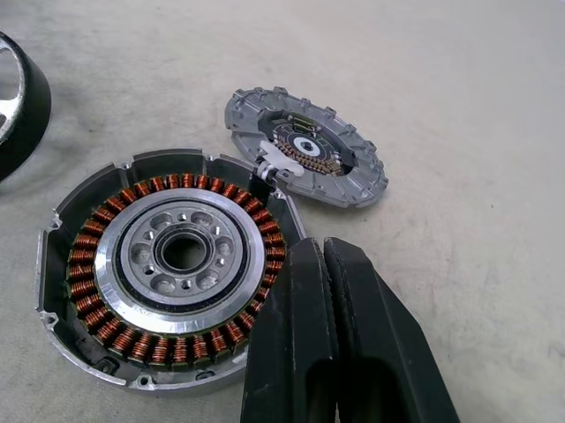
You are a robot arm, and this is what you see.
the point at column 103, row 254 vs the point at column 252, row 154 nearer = The point at column 103, row 254
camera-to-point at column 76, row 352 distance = 9.7 centimeters
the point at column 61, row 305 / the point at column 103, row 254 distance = 2.0 centimeters
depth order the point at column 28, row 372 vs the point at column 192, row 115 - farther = The point at column 192, row 115
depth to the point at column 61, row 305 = 10.9 centimeters
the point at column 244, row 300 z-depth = 11.6 centimeters
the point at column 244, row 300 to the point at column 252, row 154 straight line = 6.1 centimeters
